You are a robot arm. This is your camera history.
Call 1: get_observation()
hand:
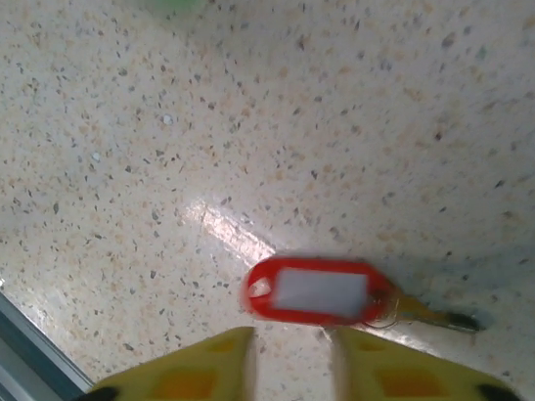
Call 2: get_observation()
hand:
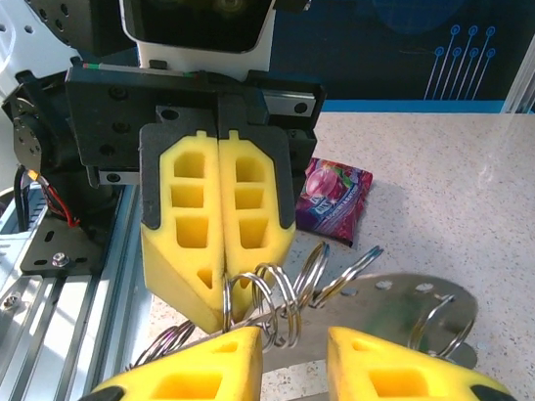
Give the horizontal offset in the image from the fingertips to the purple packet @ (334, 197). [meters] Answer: right by 0.049
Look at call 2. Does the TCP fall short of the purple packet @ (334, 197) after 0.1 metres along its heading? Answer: Yep.
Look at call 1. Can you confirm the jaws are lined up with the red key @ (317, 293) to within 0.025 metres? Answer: Yep.
